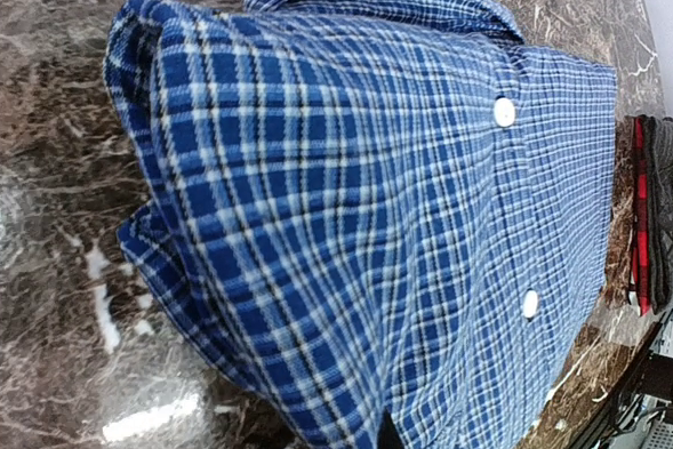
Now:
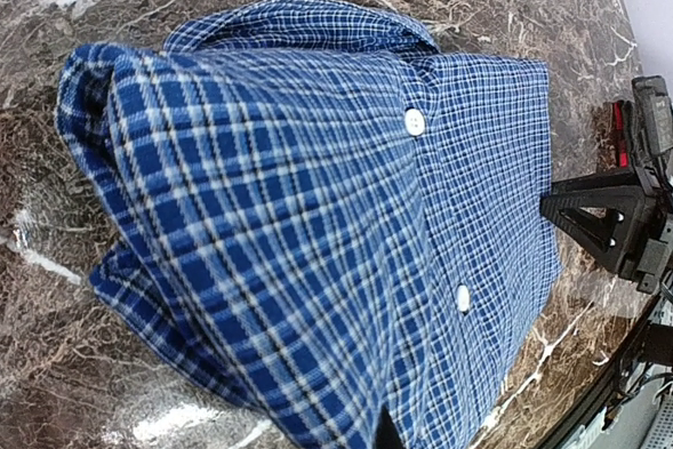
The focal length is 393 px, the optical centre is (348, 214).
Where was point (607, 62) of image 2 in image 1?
[630, 71]
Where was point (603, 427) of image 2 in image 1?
out of view
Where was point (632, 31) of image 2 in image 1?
[653, 40]
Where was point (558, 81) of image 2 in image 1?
hidden
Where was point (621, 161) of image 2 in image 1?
[639, 183]
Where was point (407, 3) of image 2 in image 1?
out of view
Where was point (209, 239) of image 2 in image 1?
moved
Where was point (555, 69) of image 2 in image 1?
hidden
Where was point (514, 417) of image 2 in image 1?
out of view
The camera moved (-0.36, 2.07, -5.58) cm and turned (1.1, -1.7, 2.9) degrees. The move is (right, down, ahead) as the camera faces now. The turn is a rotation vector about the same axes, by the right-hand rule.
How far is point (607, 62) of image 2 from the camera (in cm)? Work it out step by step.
Match in image 1: (630, 71)
Lens distortion: too large to triangulate
Estimated depth ≈ 40.0 cm
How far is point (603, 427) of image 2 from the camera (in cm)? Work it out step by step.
Match in image 1: out of view, so can't triangulate
Estimated depth ≈ 43.9 cm
